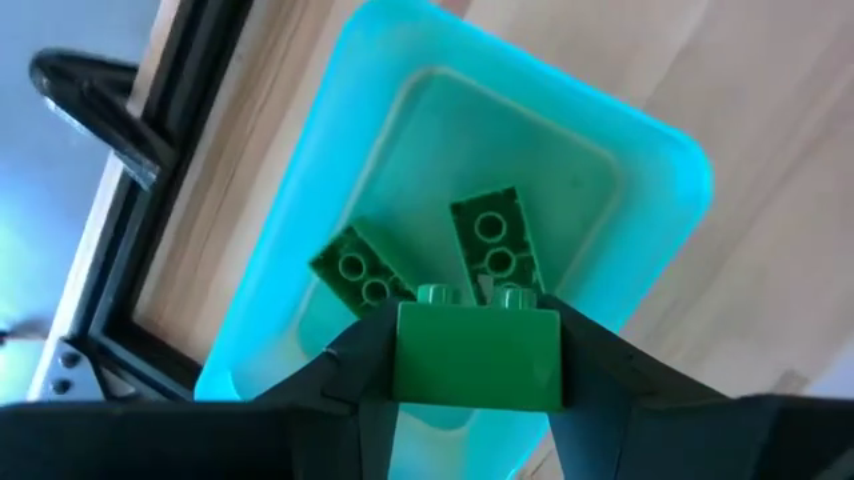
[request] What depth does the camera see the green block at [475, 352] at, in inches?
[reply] That's 3.1 inches.
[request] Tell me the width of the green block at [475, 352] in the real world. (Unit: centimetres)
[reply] Approximately 1.8 centimetres.
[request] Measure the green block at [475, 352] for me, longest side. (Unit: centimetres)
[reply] My estimate is 3.1 centimetres.
